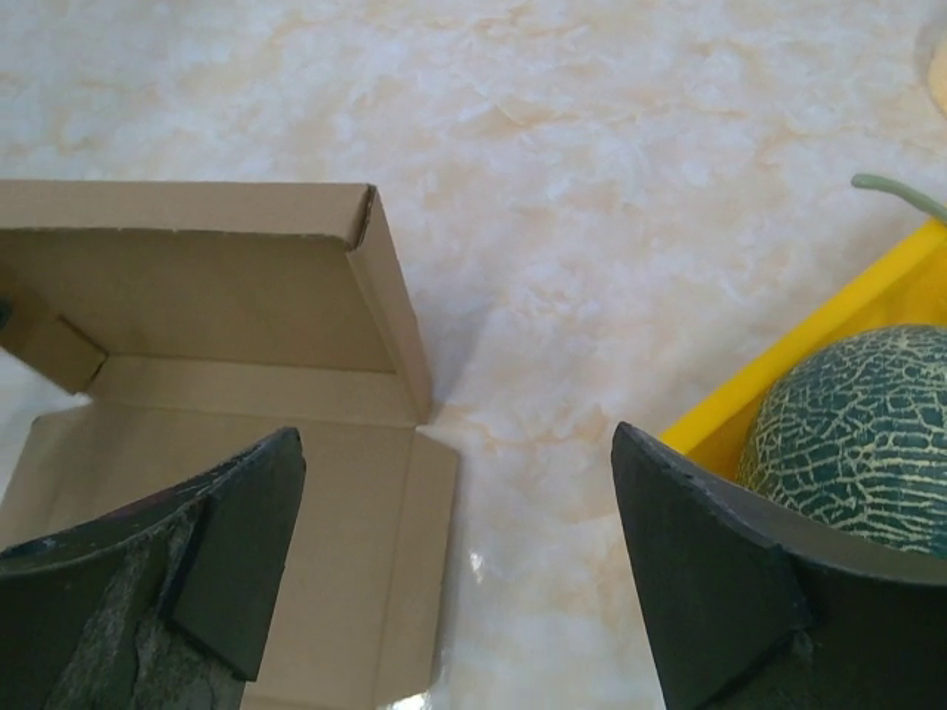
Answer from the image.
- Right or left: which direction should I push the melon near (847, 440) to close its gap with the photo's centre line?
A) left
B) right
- A
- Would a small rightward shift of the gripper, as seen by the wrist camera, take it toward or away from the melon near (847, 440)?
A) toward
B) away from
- A
